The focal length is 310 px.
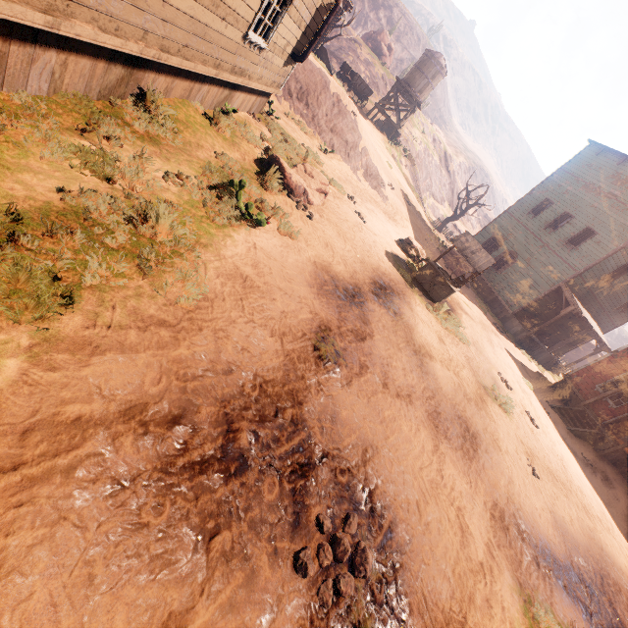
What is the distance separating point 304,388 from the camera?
3.96 m

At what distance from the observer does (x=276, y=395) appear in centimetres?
356

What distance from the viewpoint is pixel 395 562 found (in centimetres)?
327

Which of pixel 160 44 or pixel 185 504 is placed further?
pixel 160 44

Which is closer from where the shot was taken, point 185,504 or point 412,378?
point 185,504

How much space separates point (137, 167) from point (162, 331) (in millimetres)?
2606

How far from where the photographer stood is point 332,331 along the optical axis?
5.28 metres

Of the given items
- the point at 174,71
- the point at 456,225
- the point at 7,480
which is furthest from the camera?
the point at 456,225

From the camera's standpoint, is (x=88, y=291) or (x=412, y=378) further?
(x=412, y=378)

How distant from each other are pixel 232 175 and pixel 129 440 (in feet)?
18.0

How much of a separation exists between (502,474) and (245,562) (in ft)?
19.1

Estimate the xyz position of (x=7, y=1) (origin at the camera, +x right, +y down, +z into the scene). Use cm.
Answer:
(-276, -282, 283)

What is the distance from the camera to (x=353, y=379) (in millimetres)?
4836

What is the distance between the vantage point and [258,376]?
3.56 meters

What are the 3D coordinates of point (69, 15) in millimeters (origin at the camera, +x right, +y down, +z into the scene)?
(-2686, -3278, 3445)

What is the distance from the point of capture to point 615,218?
18.1 meters

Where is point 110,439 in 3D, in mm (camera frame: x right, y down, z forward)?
(-1451, 892, 2238)

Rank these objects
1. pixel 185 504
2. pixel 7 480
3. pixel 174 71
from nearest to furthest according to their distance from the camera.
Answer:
pixel 7 480
pixel 185 504
pixel 174 71

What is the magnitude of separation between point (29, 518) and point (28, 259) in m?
1.97

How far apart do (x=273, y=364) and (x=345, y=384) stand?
1307mm

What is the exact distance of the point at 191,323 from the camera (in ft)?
11.0

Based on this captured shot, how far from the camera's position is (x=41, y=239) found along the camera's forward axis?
2711 mm

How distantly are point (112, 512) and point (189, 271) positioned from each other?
254 cm
